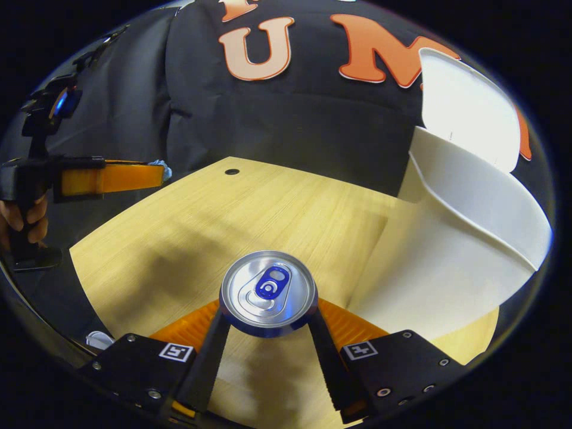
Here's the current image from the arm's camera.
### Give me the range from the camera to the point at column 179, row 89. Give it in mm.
350 mm

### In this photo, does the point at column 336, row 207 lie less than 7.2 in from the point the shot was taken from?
nope

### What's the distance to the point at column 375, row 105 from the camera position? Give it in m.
0.376 m

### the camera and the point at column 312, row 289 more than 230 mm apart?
nope

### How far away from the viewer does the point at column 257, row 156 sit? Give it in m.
0.533 m

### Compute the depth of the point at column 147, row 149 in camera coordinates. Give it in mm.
463 mm

